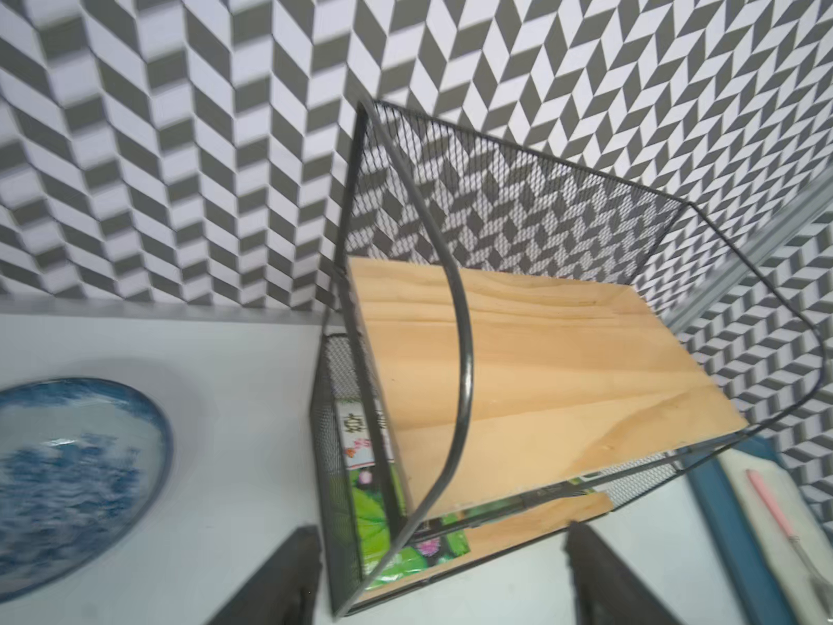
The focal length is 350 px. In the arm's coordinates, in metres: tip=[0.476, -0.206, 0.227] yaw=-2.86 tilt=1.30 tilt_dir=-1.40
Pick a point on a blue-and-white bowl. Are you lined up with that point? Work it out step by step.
Blue-and-white bowl: pixel (26, 488)
Going straight down, the gripper lands at: (374, 566)
Error right in the picture ≈ -0.180 m
Error up in the picture ≈ 0.056 m
Picture right, in the arm's axes = (cos(yaw), sin(yaw)) = (cos(-2.86), sin(-2.86)) = (-0.961, -0.278)
Picture up, in the arm's axes = (-sin(yaw), cos(yaw)) = (0.278, -0.961)
Move = error right * picture right + error up * picture up = -0.180 * (-0.961, -0.278) + 0.056 * (0.278, -0.961) = (0.189, -0.004) m
New position = tip + move = (0.476, -0.206) + (0.189, -0.004) = (0.665, -0.210) m
Length of the move = sqrt(0.189^2 + (-0.004)^2) = 0.189 m
Lined up (within 0.02 m)? 0.189 >= 0.02, so no
